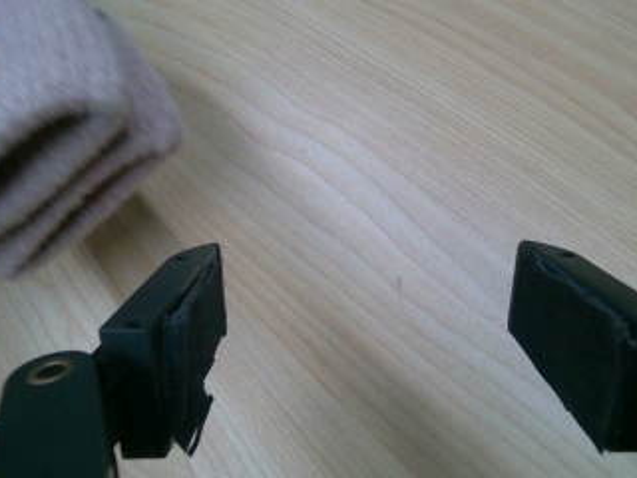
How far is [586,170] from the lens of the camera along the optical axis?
182 millimetres

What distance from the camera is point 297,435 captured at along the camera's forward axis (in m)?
0.149

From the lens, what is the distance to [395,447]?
5.70 inches

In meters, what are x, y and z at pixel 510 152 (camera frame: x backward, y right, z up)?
(-0.189, 0.085, 0.039)

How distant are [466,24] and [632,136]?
9.9 cm

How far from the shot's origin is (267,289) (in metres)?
0.173

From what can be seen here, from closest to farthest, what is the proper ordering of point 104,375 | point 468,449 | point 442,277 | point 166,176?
point 104,375
point 468,449
point 442,277
point 166,176

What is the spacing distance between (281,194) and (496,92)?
0.374ft

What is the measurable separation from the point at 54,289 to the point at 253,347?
0.290ft

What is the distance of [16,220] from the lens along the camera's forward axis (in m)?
0.129

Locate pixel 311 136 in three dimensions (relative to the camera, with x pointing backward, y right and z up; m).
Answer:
(-0.203, -0.003, 0.048)

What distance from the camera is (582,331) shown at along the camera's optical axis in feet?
0.243

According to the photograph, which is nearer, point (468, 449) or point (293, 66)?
point (468, 449)

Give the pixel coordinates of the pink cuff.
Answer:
(20, 128)

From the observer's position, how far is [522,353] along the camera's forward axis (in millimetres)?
153

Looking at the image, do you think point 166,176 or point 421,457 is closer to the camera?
point 421,457

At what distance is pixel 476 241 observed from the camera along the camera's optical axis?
0.568 feet

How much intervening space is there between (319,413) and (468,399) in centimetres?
5.2
